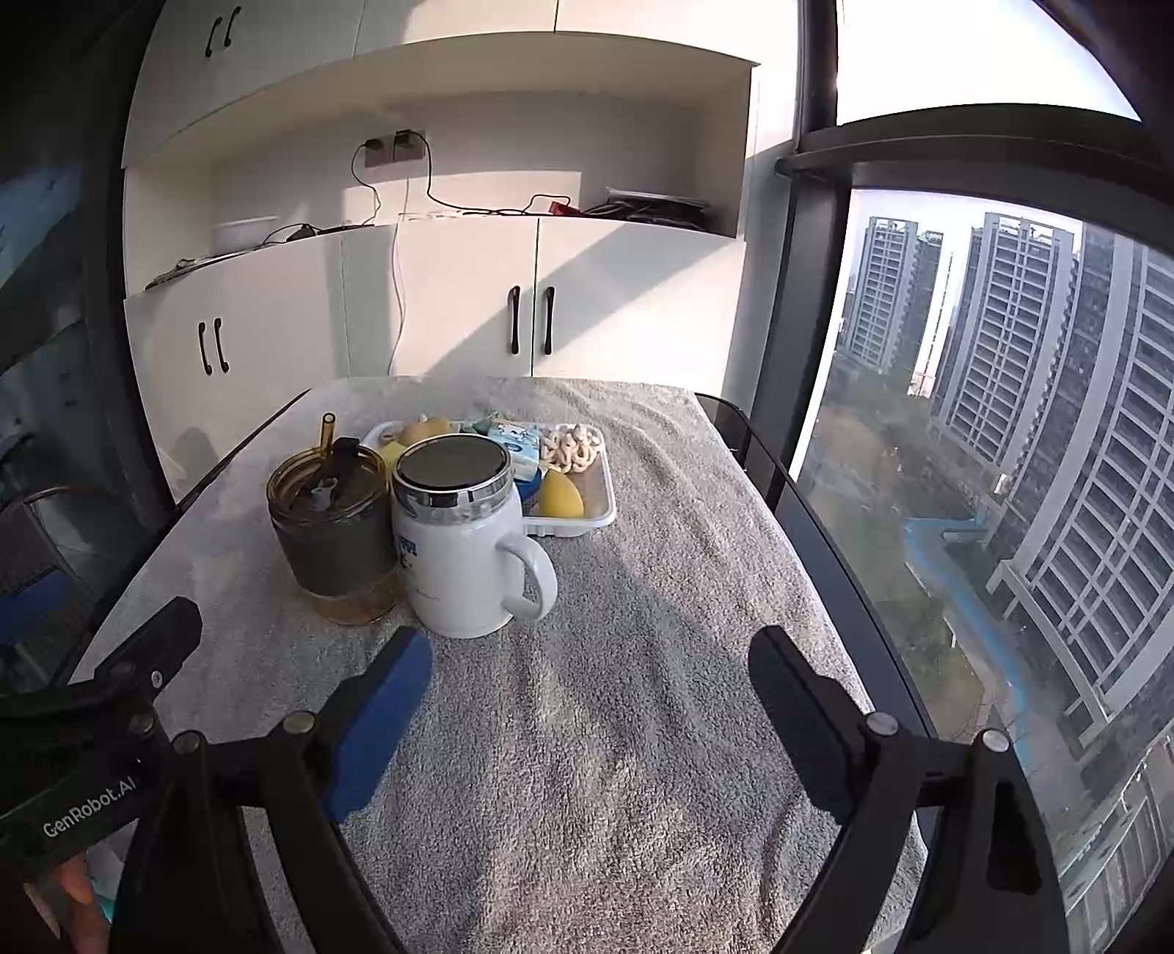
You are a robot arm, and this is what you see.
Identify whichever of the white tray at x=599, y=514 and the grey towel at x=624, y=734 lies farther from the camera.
The white tray
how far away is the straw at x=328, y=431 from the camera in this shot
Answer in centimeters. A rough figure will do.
24 cm
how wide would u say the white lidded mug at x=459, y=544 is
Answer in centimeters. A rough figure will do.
8 cm
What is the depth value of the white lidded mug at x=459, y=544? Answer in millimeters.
258 mm
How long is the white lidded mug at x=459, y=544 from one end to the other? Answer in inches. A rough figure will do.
6 in
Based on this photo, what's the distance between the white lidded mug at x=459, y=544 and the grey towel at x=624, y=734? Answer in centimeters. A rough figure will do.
15 cm
